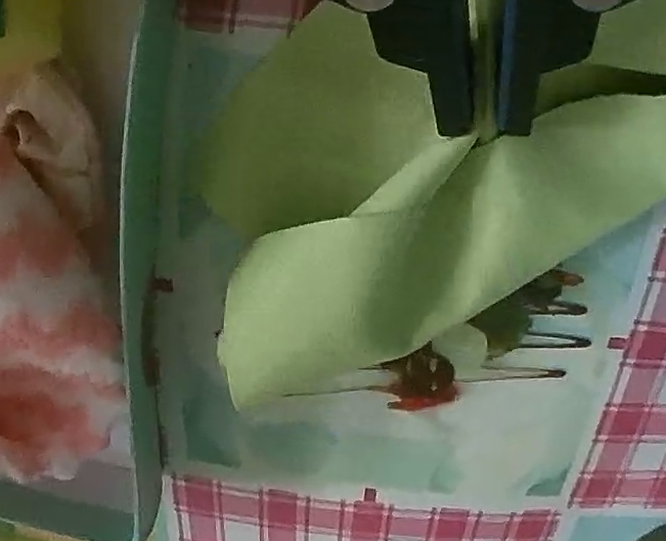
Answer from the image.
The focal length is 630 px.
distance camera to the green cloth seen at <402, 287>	13.0 centimetres
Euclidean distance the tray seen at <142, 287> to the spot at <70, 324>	2.3 centimetres
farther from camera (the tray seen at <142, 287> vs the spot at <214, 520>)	the spot at <214, 520>
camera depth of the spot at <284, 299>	13.1 centimetres
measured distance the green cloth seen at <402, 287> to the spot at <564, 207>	3.8 centimetres
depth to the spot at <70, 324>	12.1 centimetres
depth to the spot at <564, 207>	12.3 centimetres
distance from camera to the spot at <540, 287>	14.7 centimetres
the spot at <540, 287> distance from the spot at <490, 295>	2.4 centimetres
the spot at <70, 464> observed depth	13.3 centimetres
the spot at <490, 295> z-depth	13.0 centimetres
